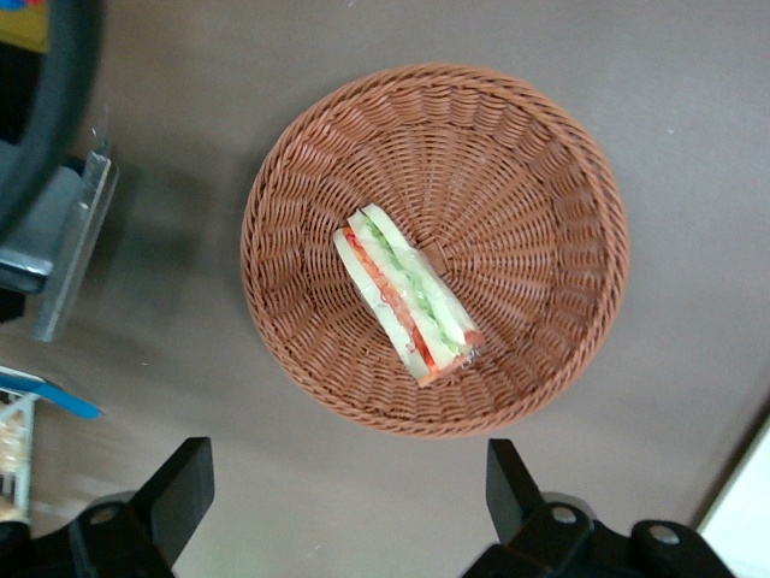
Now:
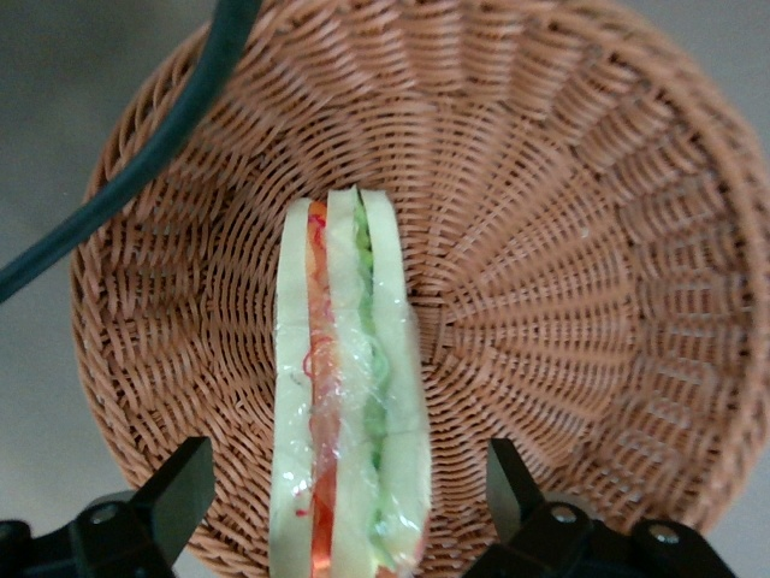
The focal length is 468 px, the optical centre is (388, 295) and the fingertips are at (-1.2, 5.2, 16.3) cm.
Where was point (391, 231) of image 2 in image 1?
[387, 221]
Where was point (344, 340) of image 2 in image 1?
[391, 278]
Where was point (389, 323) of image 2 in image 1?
[407, 260]
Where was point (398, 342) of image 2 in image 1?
[416, 266]
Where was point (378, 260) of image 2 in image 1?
[388, 237]
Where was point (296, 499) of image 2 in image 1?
[408, 348]
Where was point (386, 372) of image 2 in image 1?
[417, 280]
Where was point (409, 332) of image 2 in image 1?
[419, 259]
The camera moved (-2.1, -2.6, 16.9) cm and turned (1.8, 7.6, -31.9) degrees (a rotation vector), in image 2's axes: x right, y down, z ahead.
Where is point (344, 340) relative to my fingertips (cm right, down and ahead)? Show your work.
Same point in image 1: (391, 278)
Lens distortion: small
With the camera's turn undone = (391, 278) rotated by (-1.8, -7.6, 31.9) degrees = (336, 279)
Disparity in y = 279 - 340 = -61 px
Pixels from centre = 279 - 295 = -16 px
Depth = (focal length * move down - pixels from centre * move ahead) / disparity = (468 * (-2.6) - (-16) * 16.9) / (-61) = (-1216.8 - (-270.4)) / (-61) = -946.4 / (-61) = 15.5 cm
Right of the camera = (x - centre x) * depth / focal length = (344 - 388) * 15.5 / 468 = -1.5 cm
Down from the camera = (y - centre y) * depth / focal length = (340 - 295) * 15.5 / 468 = 1.5 cm
Offset = (right, down, depth) - fingertips = (-1.5, 1.5, 15.5) - (-1.2, 5.2, 16.3) = (-0.3, -3.7, -0.8) cm
Between the fingers? no
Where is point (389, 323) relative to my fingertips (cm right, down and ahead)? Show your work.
Same point in image 1: (407, 260)
Lens distortion: small
With the camera's turn undone = (407, 260) rotated by (-1.8, -7.6, 31.9) degrees = (360, 272)
Disparity in y = 272 - 323 = -51 px
Pixels from centre = 272 - 295 = -23 px
Depth = (focal length * move down - pixels from centre * move ahead) / disparity = (468 * (-2.6) - (-23) * 16.9) / (-51) = (-1216.8 - (-388.7)) / (-51) = -828.1 / (-51) = 16.2 cm
Right of the camera = (x - centre x) * depth / focal length = (389 - 388) * 16.2 / 468 = 0.0 cm
Down from the camera = (y - centre y) * depth / focal length = (323 - 295) * 16.2 / 468 = 1.0 cm
Offset = (right, down, depth) - fingertips = (0.0, 1.0, 16.2) - (-1.2, 5.2, 16.3) = (1.2, -4.2, -0.1) cm
Between the fingers? no
